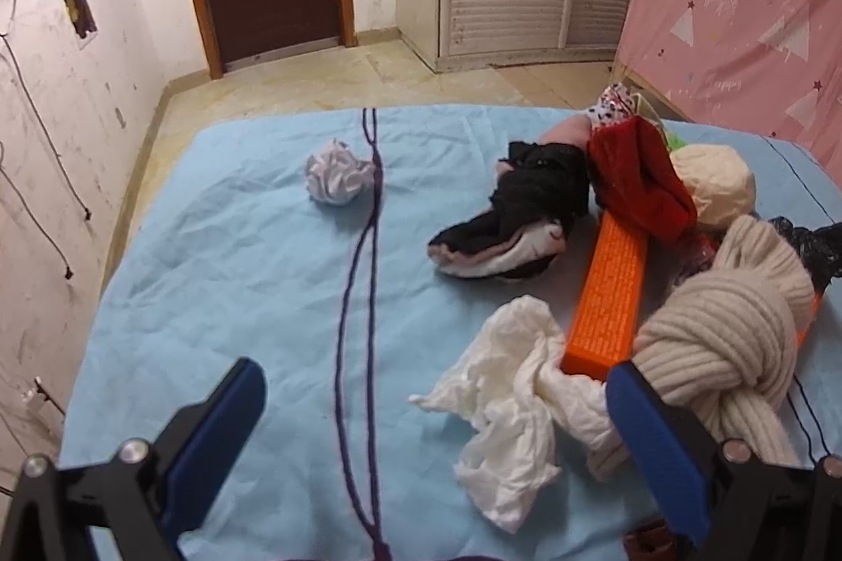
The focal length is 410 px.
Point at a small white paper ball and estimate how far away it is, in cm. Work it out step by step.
Location: (338, 171)
Opposite edges: (307, 191), (364, 157)
Span in the image = sqrt((364 - 307)^2 + (191 - 157)^2) = 66 px
Physical span ≈ 3.4 cm
Distance from the camera = focal length * physical span / span in the image = 410 * 3.4 / 66 = 21.1 cm
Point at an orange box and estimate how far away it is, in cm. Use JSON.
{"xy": [612, 293], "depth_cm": 15.1}
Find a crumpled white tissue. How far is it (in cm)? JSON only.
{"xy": [512, 407], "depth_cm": 12.3}
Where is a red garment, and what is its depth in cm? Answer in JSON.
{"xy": [636, 180], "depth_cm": 15.1}
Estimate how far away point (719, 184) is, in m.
0.16
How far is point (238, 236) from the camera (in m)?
0.20
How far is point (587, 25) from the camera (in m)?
2.03
